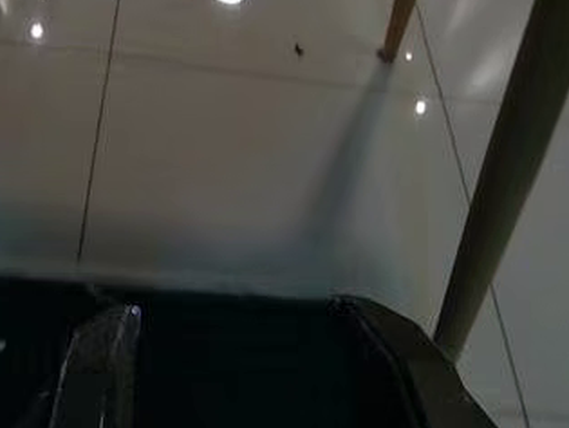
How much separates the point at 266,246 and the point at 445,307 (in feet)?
0.898

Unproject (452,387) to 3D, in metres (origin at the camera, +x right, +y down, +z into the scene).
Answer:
(0.019, 0.020, 0.087)

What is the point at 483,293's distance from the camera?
817 mm

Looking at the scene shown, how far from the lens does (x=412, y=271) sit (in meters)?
1.046

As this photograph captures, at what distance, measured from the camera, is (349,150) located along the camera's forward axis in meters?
1.166

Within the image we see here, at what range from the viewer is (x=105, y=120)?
3.601 feet

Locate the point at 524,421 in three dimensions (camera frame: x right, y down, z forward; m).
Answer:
(0.291, 0.256, 0.957)

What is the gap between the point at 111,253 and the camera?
95.2cm

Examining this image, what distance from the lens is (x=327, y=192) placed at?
1.102m

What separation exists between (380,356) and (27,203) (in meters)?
0.953

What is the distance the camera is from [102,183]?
1.019m

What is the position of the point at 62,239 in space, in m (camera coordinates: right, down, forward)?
(-0.293, 0.033, 0.948)

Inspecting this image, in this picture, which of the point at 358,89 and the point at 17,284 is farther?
the point at 358,89

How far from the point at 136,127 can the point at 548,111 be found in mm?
622

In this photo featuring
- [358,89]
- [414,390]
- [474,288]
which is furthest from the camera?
[358,89]

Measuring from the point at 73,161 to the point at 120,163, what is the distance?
0.067 metres

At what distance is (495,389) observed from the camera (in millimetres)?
977

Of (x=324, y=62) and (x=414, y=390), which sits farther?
(x=324, y=62)

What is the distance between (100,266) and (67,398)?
885 mm

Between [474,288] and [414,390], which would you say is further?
[474,288]

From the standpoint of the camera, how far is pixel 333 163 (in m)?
1.142

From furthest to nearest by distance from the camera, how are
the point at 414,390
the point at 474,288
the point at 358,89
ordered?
the point at 358,89 → the point at 474,288 → the point at 414,390

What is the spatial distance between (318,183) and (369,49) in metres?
0.343
